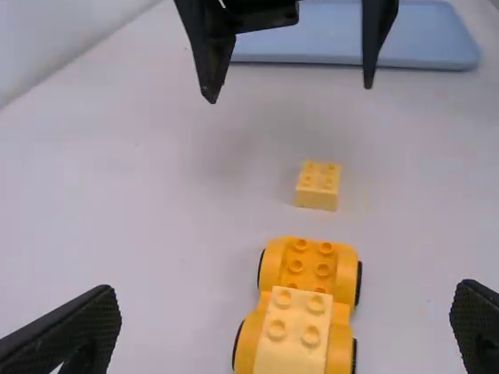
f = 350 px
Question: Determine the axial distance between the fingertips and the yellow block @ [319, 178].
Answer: 0.175m

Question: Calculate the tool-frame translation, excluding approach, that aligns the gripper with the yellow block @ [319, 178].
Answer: Right by 0.027m, down by 0.050m

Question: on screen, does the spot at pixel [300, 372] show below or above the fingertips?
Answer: Below

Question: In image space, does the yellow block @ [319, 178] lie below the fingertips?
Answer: No

